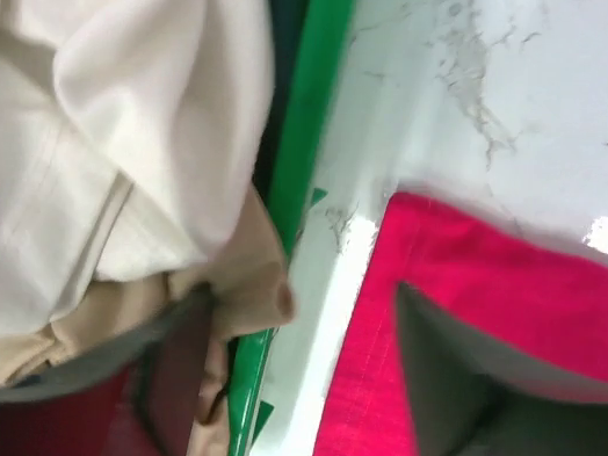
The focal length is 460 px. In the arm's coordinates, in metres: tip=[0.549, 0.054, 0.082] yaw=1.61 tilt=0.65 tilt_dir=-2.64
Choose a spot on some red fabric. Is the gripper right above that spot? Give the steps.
Red fabric: pixel (577, 315)
Spot straight below the gripper: (301, 293)
Gap right in the picture ≈ 0.096 m
Gap up in the picture ≈ -0.024 m
Picture right, in the arm's axes = (cos(yaw), sin(yaw)) = (cos(1.61), sin(1.61)) = (-0.039, 0.999)
Picture up, in the arm's axes = (-sin(yaw), cos(yaw)) = (-0.999, -0.039)
Move = gap right × picture right + gap up × picture up = 0.096 × (-0.039, 0.999) + (-0.024) × (-0.999, -0.039) = (0.020, 0.097) m
New position = tip + move = (0.549, 0.054) + (0.020, 0.097) = (0.569, 0.151) m
Distance to move = √(0.020² + 0.097²) = 0.099 m
Lined up (within 0.02 m)? 0.099 ≥ 0.02, so no
